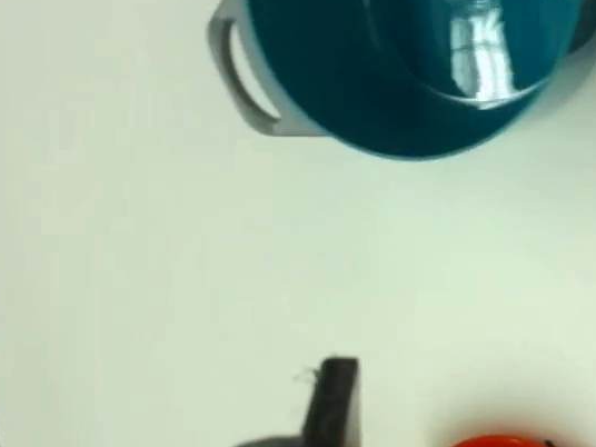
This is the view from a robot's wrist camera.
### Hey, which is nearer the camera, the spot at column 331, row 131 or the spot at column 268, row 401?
the spot at column 331, row 131

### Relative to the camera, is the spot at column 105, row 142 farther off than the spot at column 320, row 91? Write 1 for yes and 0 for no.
1

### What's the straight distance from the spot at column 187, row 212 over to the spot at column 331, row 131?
around 0.165 meters

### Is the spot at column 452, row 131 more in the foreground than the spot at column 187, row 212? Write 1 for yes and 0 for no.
1

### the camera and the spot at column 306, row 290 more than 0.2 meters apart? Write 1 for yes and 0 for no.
1

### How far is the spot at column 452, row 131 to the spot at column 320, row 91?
around 0.050 meters

